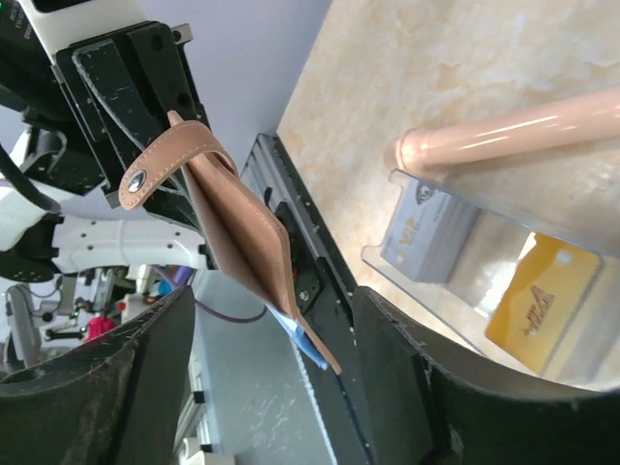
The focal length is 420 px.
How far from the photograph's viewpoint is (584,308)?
259 millimetres

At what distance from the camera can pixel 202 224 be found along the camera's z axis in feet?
0.608

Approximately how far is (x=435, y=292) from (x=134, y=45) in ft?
1.087

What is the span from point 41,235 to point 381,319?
0.524 m

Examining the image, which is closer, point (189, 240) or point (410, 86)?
point (410, 86)

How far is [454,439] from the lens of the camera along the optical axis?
6.6 cm

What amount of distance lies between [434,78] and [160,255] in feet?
1.284

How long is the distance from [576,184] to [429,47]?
0.234 m

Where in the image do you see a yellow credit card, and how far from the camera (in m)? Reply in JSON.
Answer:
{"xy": [543, 300], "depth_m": 0.280}

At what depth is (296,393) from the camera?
59.3cm

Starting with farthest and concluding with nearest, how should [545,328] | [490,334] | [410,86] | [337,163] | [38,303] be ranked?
[38,303] → [337,163] → [410,86] → [490,334] → [545,328]

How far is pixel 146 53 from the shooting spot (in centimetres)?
21.4

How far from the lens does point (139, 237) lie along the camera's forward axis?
533 millimetres

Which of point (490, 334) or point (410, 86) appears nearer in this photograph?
point (490, 334)

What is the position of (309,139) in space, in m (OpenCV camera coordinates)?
(-0.002, -0.148, 0.671)

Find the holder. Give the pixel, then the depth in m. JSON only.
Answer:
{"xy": [247, 228], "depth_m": 0.171}

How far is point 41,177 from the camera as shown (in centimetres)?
34.3

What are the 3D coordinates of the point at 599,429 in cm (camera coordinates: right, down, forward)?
(2.8, 1.9, 4.2)

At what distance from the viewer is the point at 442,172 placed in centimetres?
42.0
